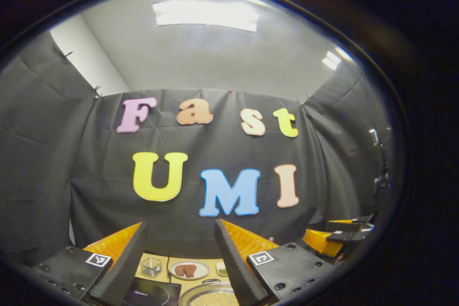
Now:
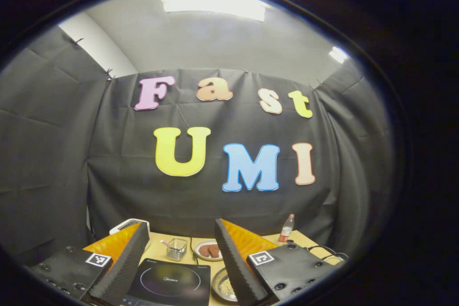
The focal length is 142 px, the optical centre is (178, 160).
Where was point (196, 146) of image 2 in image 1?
[173, 172]
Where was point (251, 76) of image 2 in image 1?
[235, 95]
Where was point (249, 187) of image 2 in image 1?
[227, 212]
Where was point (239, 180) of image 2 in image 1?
[217, 205]
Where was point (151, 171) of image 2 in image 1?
[129, 194]
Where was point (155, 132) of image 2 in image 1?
[134, 156]
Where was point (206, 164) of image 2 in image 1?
[183, 190]
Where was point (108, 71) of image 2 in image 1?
[96, 89]
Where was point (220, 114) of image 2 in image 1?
[199, 139]
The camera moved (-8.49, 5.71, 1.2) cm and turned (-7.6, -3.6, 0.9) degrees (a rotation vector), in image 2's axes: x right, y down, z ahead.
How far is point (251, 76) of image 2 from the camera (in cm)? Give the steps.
Same point in image 1: (235, 95)
Lens distortion: too large to triangulate
Depth ≈ 85.1 cm
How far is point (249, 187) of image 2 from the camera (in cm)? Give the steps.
Same point in image 1: (227, 212)
Lens distortion: too large to triangulate
Depth ≈ 74.7 cm
